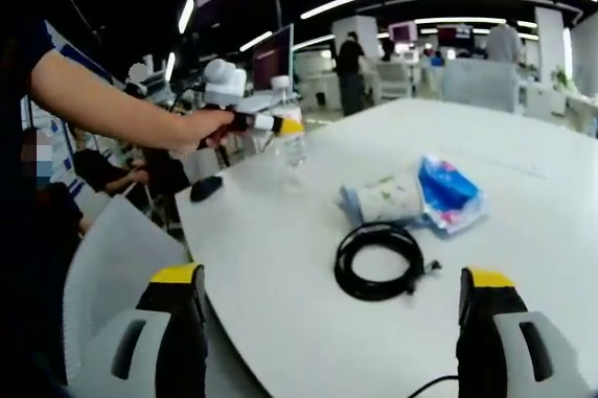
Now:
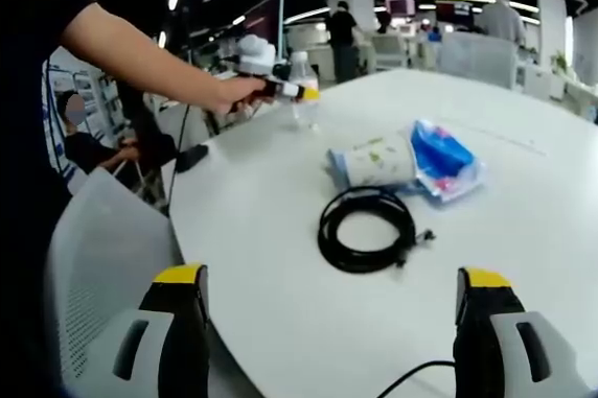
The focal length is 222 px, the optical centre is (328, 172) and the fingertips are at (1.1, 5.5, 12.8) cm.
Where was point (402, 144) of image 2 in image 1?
[411, 181]
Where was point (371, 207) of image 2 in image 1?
[383, 241]
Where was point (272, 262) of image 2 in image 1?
[291, 292]
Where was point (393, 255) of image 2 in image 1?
[404, 284]
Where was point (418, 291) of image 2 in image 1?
[426, 316]
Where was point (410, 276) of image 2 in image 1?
[418, 303]
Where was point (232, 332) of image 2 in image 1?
[253, 353]
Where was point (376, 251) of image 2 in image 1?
[388, 281]
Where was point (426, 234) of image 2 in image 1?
[433, 264]
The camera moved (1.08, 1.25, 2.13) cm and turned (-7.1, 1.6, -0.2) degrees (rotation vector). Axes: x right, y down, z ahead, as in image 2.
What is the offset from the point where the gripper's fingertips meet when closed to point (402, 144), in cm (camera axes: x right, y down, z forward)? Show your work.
In image 1: (411, 181)
Lens distortion: too large to triangulate
Depth ≈ 25.3 cm
Right of the camera ≈ 8.9 cm
Down from the camera ≈ -3.3 cm
From the fingertips = (right, down, depth) - fingertips = (8.9, -3.3, 25.3) - (1.1, 5.5, 12.8) = (7.8, -8.8, 12.5) cm
Between the fingers? no
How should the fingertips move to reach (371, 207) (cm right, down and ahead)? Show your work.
In image 1: (383, 241)
Lens distortion: small
Without the rotation = (383, 241) rotated by (7.1, -1.6, 0.2) degrees = (375, 212)
Parallax in y = 212 - 207 = 5 px, too small to triangulate
Depth ≈ 26.7 cm
Right of the camera ≈ 5.3 cm
Down from the camera ≈ 4.3 cm
From the fingertips = (right, down, depth) - fingertips = (5.3, 4.3, 26.7) - (1.1, 5.5, 12.8) = (4.2, -1.2, 13.9) cm
Between the fingers? no
